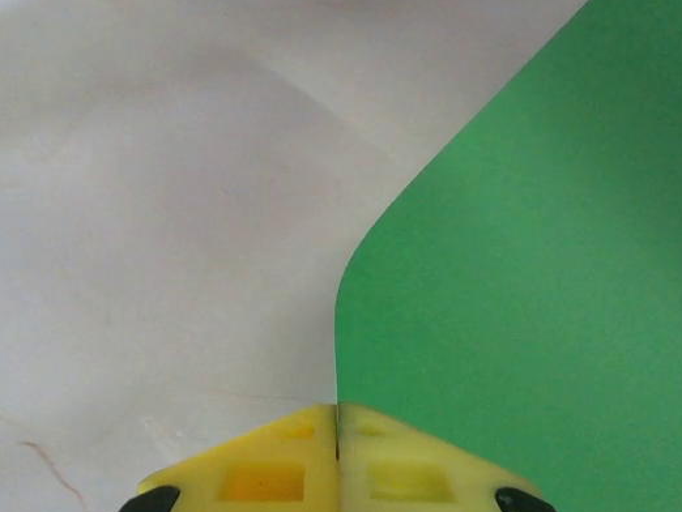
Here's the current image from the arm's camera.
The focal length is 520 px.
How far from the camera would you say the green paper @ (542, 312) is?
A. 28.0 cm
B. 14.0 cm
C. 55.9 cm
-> B.
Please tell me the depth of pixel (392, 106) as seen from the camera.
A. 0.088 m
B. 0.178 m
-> B.
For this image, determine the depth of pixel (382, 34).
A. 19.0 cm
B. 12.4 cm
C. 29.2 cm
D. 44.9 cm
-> A.
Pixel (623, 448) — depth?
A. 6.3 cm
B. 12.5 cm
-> B.
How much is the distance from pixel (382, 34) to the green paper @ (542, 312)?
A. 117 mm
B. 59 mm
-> A.
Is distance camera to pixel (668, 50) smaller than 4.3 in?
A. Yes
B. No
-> B.
